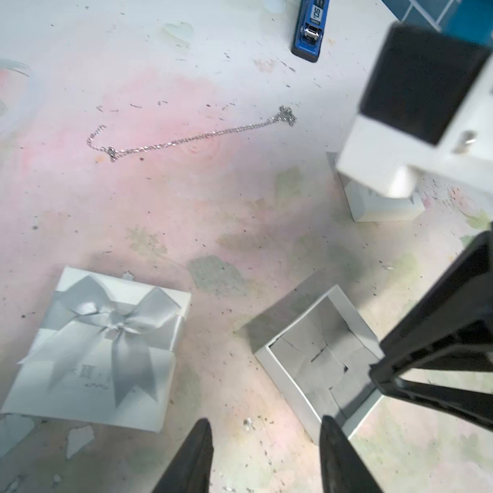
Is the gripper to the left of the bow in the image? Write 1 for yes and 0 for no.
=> 0
